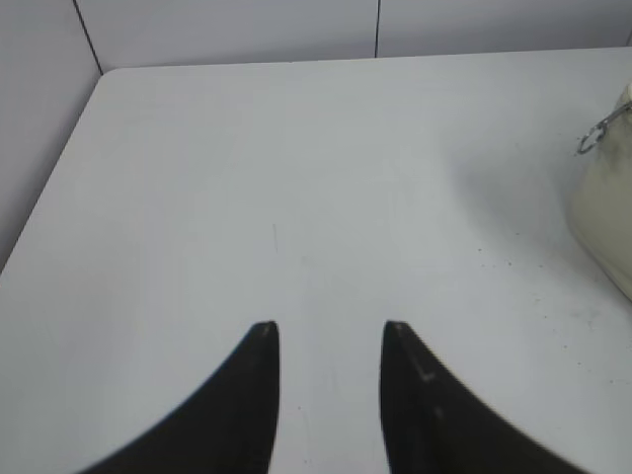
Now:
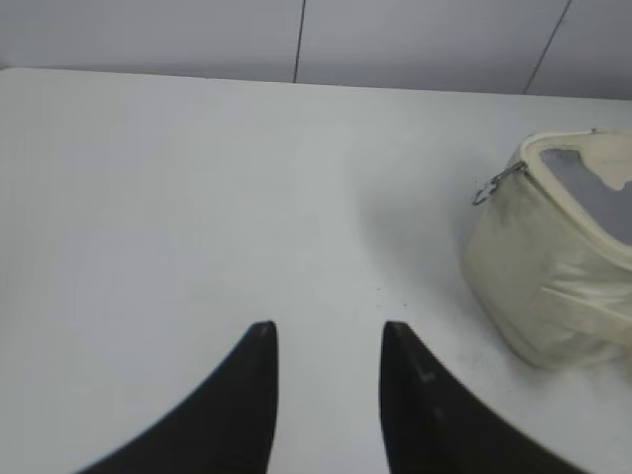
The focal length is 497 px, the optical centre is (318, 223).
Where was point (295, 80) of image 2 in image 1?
[376, 55]
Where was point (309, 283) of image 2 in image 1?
[407, 247]
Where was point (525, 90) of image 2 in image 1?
[625, 39]
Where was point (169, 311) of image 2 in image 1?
[276, 278]
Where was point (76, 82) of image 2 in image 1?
[174, 80]
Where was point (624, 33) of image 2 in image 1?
out of view
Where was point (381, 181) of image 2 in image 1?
[473, 145]
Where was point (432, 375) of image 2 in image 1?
on the gripper
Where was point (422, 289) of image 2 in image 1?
[527, 247]
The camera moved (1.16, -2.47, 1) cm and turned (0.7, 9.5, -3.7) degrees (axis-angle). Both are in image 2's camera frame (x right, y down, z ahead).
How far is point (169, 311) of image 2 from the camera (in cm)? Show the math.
Same point in image 1: (276, 278)
Lens distortion: small
Without the rotation = (276, 278) rotated by (-0.7, -9.5, 3.7) degrees = (187, 280)
Shift in y = 280 − 311 = -31 px
Pixels from centre = 280 − 223 = 57 px
Depth = (focal length × move down − pixels from centre × move ahead) / shift = (497 × (-2.47) − 57 × 1) / (-31) = (-1227.59 − 57) / (-31) = -1284.59 / (-31) = 41.4 cm
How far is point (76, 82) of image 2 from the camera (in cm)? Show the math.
Same point in image 1: (174, 80)
Lens distortion: small
Without the rotation = (174, 80) rotated by (-0.7, -9.5, 3.7) degrees = (90, 65)
Shift in y = 65 − 82 = -17 px
Pixels from centre = 65 − 223 = -158 px
Depth = (focal length × move down − pixels from centre × move ahead) / shift = (497 × (-2.47) − (-158) × 1) / (-17) = (-1227.59 − (-158)) / (-17) = -1069.59 / (-17) = 62.9 cm
